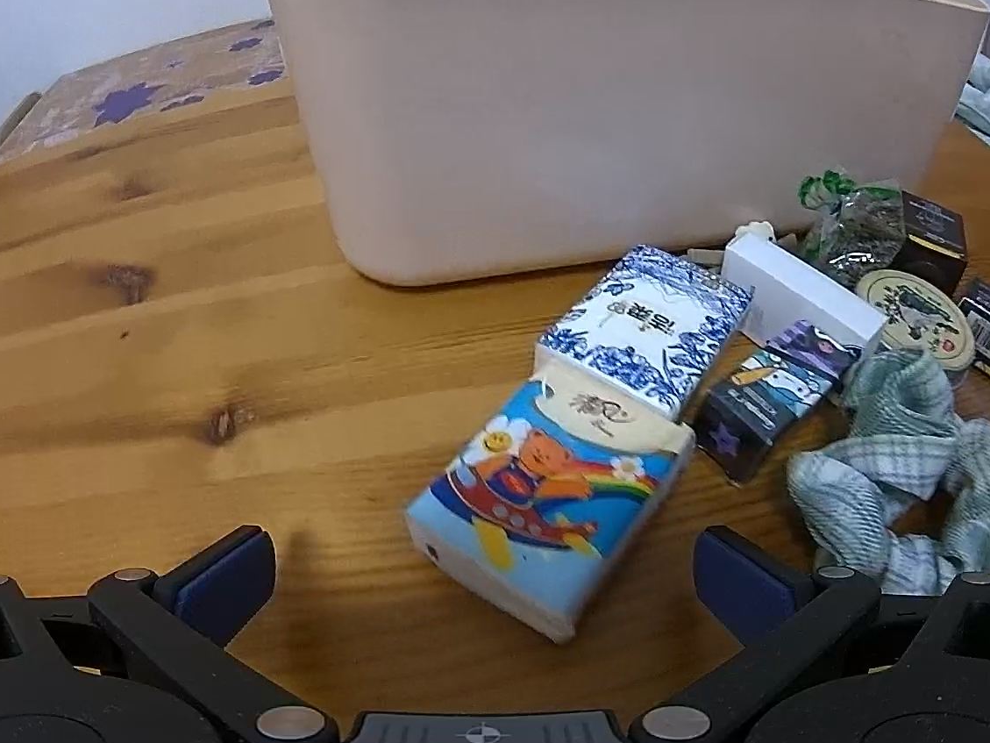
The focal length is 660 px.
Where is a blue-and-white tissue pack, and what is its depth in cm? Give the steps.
Position in the image: (649, 333)
Opposite edges: (581, 301), (710, 365)
Size in the image = sqrt((710 - 581)**2 + (365 - 301)**2) = 144 px
Real size ~ 4.5 cm
Depth = focal length * real size / size in the image = 660 * 4.5 / 144 = 20.6 cm
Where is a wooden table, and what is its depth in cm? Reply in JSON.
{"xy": [92, 364], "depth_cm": 22.5}
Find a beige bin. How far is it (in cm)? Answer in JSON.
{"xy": [618, 101], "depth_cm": 18.4}
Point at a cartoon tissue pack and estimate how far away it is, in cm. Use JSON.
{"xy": [548, 513], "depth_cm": 15.3}
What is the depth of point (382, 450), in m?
0.195
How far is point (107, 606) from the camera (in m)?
0.080
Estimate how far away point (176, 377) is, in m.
0.218
